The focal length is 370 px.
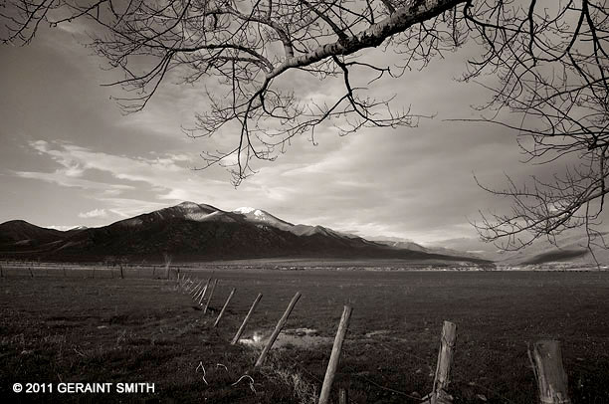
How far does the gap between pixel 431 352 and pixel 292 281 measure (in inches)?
1962

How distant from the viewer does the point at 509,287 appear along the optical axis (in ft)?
163

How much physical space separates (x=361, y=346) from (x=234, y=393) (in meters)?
7.03

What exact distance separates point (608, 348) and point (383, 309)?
13.6m

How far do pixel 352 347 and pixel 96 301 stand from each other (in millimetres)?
20807

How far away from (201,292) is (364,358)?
77.6 feet

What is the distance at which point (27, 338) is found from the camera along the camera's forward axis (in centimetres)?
1305

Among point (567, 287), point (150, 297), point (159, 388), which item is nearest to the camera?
point (159, 388)

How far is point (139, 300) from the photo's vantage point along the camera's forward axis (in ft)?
91.1

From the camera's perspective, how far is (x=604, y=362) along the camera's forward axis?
12039 millimetres

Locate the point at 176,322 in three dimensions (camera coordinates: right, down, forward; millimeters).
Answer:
(-6130, 5796, 17688)

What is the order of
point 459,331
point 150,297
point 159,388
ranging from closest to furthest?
point 159,388 < point 459,331 < point 150,297

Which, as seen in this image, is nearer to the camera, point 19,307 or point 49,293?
point 19,307

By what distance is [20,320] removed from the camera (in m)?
16.9

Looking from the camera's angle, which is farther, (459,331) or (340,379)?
(459,331)

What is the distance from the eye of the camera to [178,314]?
20.4 m

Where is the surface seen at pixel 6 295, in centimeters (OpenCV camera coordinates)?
(-2295, 716, 2841)

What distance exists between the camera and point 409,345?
14867mm

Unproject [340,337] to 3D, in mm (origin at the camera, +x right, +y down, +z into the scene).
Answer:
(649, 2428, 6594)

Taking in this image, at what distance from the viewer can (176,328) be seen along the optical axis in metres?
16.0

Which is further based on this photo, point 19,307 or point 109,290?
point 109,290

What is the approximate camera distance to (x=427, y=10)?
344 cm

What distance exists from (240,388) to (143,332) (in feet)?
27.8
